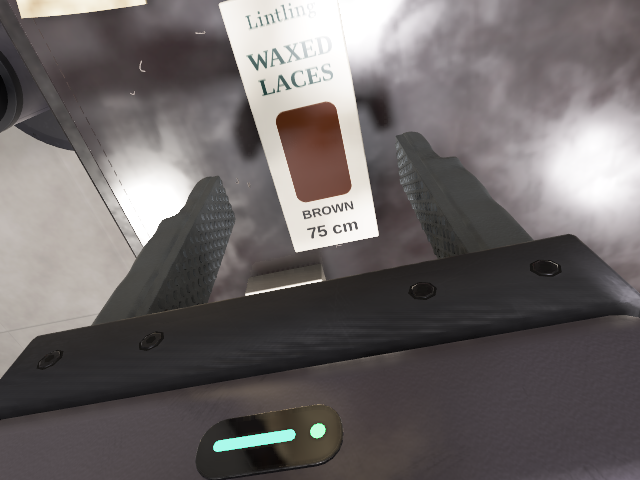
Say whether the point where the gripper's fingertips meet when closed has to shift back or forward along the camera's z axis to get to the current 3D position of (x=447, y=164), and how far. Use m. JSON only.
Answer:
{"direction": "back", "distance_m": 0.049}

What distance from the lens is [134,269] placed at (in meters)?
0.122

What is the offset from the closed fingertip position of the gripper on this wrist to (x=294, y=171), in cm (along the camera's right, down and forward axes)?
(-0.9, -0.8, 2.3)

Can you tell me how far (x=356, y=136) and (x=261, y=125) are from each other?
4.7 centimetres

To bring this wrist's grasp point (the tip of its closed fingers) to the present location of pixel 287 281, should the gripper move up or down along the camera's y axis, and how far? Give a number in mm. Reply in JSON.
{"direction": "down", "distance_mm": 54}

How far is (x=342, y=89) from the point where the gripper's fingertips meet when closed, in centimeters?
4.5

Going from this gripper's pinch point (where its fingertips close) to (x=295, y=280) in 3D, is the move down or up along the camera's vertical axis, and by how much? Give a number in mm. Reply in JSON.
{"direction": "down", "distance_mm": 54}

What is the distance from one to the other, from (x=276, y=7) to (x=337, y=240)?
0.120 m

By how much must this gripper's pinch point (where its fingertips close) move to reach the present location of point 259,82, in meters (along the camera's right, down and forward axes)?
(-0.024, -0.045, 0.000)

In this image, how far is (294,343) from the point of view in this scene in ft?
0.214

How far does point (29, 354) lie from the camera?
0.258ft

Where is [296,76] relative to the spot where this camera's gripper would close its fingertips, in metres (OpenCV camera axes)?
(-0.007, -0.047, -0.001)

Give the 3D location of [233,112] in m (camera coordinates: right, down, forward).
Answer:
(-0.045, -0.067, 0.208)

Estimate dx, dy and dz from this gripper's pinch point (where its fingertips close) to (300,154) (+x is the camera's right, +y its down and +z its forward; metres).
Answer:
(-0.006, -0.016, 0.019)

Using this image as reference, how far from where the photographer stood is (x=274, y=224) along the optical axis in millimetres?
244

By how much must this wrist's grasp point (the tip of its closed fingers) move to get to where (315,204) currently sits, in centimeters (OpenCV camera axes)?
(0.2, 0.9, 3.4)

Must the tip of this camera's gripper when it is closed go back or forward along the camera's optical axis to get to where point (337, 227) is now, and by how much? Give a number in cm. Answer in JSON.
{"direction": "forward", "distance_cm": 4.2}

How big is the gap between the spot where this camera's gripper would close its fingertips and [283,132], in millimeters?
31

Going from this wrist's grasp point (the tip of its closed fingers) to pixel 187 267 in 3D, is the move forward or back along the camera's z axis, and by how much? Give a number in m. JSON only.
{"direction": "back", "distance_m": 0.055}

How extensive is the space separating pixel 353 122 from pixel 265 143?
0.045 m
